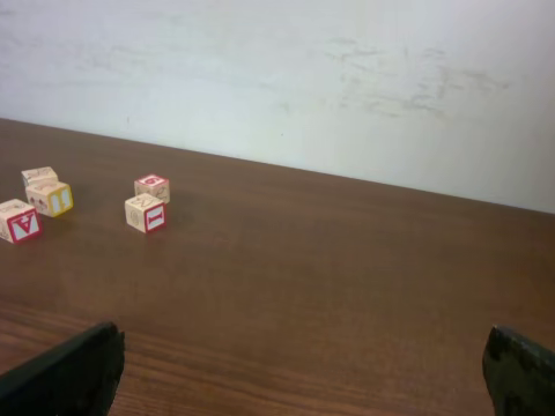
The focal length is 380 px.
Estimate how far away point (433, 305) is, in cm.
37.8
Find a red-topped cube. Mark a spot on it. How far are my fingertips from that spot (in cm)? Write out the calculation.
Where the fingertips would meet: at (301, 344), depth ~ 9.5 cm
Red-topped cube: at (152, 184), depth ~ 45.4 cm
Ahead = object depth - fingertip depth = 45.4 - 9.5 = 35.9 cm
Right of the fingertips ~ -18.1 cm
Down from the fingertips ~ -6.2 cm
Total distance = sqrt(ahead**2 + right**2 + down**2) = sqrt(35.9**2 + (-18.1)**2 + (-6.2)**2) = 40.7 cm
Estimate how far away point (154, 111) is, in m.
0.621
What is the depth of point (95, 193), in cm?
47.6
